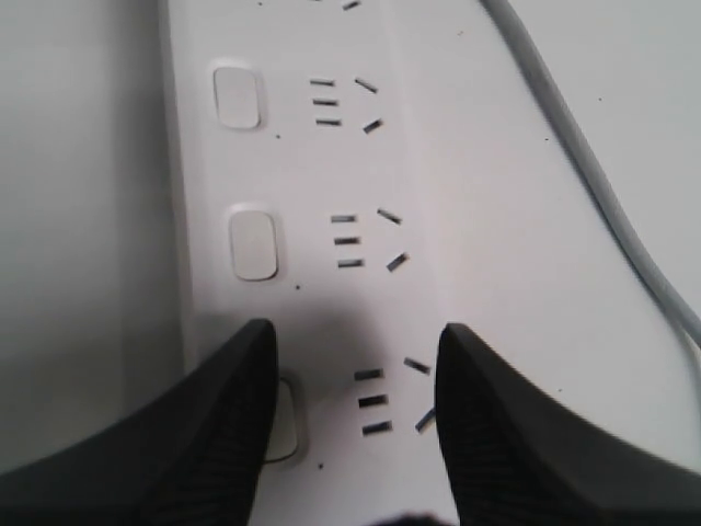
pixel (483, 169) observed depth (centimetres):
18.8
far object the switch at (287, 421) vs pixel (462, 212):
pixel (462, 212)
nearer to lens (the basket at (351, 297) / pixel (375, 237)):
Not in this picture.
